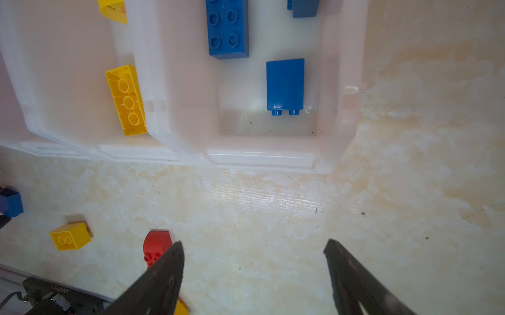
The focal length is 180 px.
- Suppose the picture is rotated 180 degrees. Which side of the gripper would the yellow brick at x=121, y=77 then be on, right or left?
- right
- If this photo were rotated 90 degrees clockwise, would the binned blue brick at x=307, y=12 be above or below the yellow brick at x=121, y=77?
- below
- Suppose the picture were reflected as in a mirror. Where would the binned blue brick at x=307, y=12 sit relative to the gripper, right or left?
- left
